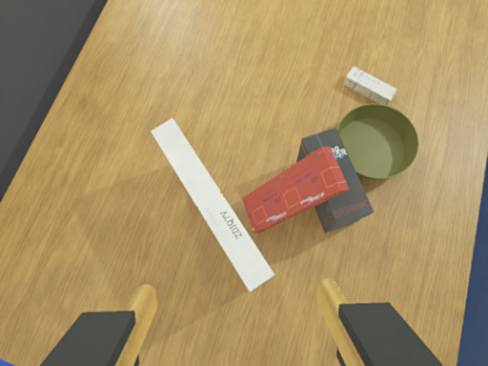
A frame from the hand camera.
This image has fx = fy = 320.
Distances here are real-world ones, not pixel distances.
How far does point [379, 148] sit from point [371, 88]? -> approx. 10.1 centimeters
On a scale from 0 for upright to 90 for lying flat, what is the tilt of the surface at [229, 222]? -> approx. 90 deg
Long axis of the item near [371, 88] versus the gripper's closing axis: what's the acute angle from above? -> approx. 37 deg
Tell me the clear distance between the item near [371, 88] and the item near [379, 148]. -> approx. 2.1 centimeters
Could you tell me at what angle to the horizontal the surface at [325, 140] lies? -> approx. 0 deg
